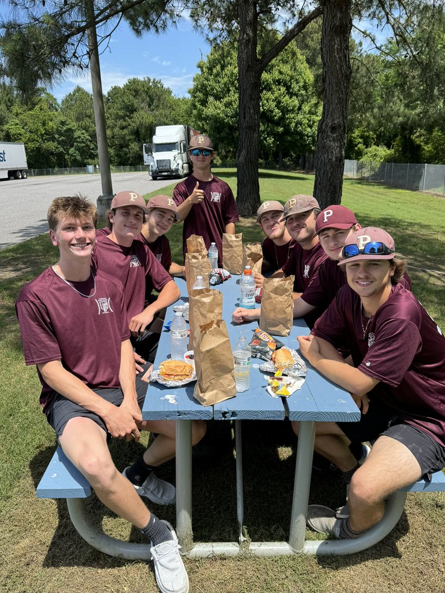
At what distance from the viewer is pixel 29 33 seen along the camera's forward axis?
628cm

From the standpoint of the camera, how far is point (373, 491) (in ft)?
6.60

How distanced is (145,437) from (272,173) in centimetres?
3247

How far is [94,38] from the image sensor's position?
837 centimetres

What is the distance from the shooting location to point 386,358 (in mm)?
2039

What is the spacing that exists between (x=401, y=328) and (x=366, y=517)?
3.14 ft

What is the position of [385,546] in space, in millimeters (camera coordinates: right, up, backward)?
(879, -1346, -2382)

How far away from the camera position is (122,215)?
10.3 feet

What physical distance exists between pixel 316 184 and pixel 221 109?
72.7 feet

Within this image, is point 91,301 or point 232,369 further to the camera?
point 91,301

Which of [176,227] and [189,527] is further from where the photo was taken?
[176,227]

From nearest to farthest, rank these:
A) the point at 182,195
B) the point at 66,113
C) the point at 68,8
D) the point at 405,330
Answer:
the point at 405,330 < the point at 182,195 < the point at 68,8 < the point at 66,113

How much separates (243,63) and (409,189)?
17.1m

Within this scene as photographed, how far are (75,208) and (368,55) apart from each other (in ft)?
39.0

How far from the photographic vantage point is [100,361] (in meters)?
2.47

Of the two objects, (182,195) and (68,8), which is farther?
(68,8)

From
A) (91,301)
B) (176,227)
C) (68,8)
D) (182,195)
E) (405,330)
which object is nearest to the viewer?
(405,330)

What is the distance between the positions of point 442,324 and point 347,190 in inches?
728

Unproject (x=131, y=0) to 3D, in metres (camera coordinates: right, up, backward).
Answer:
(-1.72, 5.56, -8.40)

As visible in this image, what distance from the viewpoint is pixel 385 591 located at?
2.12 m

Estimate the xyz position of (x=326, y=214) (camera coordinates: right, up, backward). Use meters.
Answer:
(0.65, 0.51, -2.79)

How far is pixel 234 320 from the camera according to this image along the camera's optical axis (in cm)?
301

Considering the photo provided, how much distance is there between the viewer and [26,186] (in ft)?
87.8
